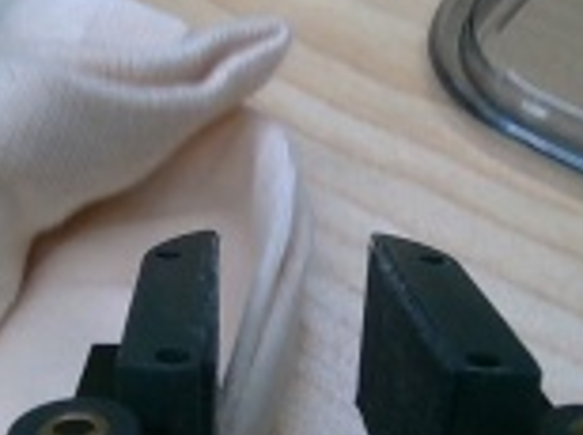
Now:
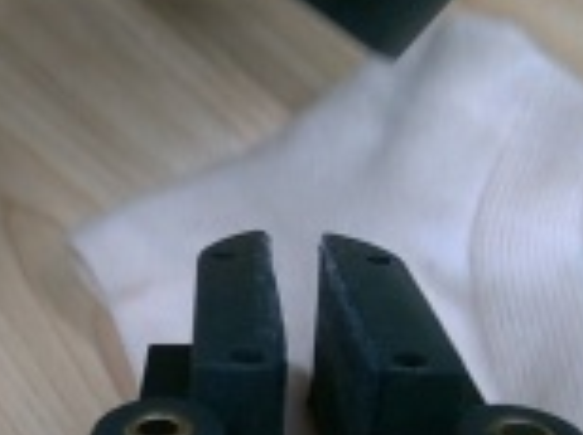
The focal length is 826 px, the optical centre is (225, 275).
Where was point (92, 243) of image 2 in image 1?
out of view
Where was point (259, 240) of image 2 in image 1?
on the gripper
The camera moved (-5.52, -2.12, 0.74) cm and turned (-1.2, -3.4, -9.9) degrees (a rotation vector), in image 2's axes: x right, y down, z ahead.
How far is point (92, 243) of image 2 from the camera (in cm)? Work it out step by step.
In image 1: out of view, so can't triangulate
Depth ~ 13.3 cm
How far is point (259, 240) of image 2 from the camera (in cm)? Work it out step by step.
In image 1: it moves with the camera, so can't triangulate
Depth ~ 9.8 cm
